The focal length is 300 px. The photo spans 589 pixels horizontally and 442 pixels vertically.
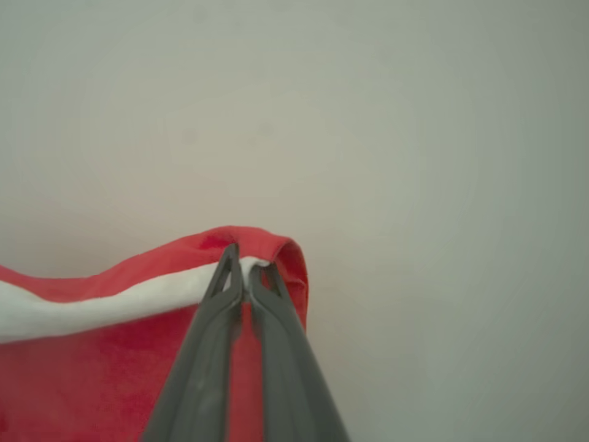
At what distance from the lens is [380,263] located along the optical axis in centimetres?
24.5

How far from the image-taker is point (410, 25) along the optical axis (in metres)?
0.226

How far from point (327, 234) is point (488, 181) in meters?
0.115

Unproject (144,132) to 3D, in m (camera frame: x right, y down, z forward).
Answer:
(-0.130, -0.077, 0.252)

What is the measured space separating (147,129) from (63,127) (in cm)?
8.7

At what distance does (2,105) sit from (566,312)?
52.0 cm

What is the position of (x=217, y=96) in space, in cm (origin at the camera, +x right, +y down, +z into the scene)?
(-6.3, -10.1, 24.4)

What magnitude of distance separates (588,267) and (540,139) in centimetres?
9.6

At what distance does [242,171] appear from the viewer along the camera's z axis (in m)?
0.240

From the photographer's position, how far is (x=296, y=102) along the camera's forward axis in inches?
9.38

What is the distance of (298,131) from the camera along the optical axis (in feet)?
0.780

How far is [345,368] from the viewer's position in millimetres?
268

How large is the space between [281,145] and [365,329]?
0.545ft

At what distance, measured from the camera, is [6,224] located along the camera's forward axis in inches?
9.95

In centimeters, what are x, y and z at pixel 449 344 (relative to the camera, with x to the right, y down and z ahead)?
(12.6, 10.0, 25.3)

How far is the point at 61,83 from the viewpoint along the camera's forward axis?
0.258 m

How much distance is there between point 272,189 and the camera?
0.772ft

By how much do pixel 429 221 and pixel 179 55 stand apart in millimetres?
238
